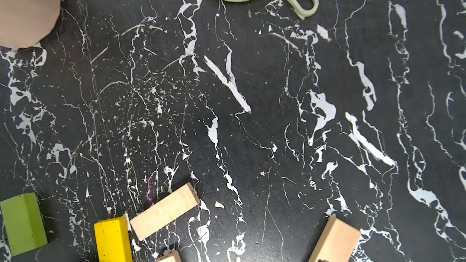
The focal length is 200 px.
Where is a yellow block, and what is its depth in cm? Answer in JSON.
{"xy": [112, 240], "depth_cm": 22.4}
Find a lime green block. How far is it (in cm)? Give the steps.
Pixel: (20, 208)
Edges: (16, 196), (30, 250)
Size in pixels = √((30 - 16)² + (250 - 196)²) = 56 px
Real size ≈ 5.9 cm
Depth = focal length · real size / size in pixels = 200 · 5.9 / 56 = 21.1 cm
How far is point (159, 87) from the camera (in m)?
0.240
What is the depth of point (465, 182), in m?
0.219
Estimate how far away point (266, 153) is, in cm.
23.2
